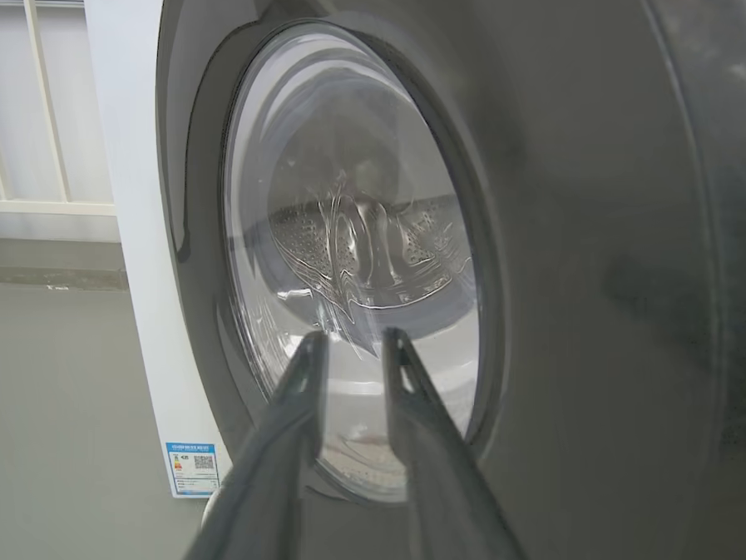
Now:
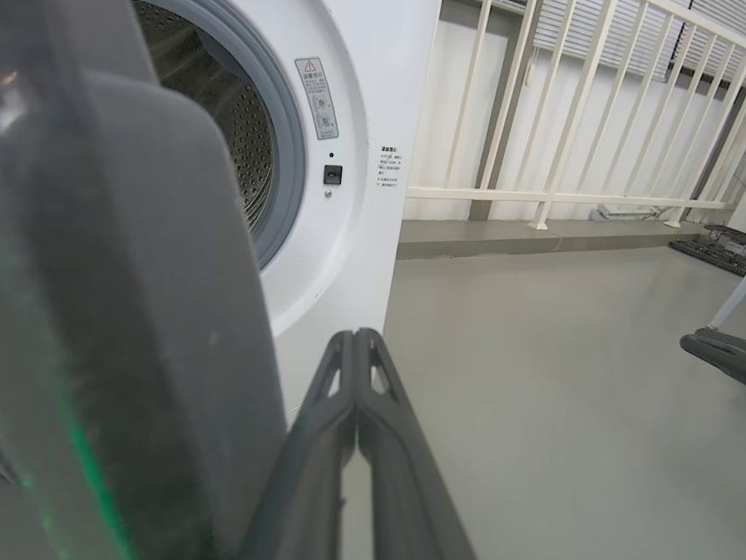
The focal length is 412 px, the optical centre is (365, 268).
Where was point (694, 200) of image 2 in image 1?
out of view
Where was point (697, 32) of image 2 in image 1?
out of view
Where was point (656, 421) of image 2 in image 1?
out of view
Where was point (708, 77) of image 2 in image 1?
out of view
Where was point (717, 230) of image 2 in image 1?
out of view
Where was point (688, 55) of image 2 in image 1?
out of view
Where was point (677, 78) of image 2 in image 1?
out of view
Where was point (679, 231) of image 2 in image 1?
out of view
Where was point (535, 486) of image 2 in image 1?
out of view
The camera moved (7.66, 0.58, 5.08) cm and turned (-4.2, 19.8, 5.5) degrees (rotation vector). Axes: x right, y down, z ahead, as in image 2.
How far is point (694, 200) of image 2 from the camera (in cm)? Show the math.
Match in image 1: out of view, so can't triangulate
Estimated depth ≈ 187.2 cm
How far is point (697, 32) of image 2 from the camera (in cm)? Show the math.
Match in image 1: out of view, so can't triangulate
Estimated depth ≈ 144.1 cm
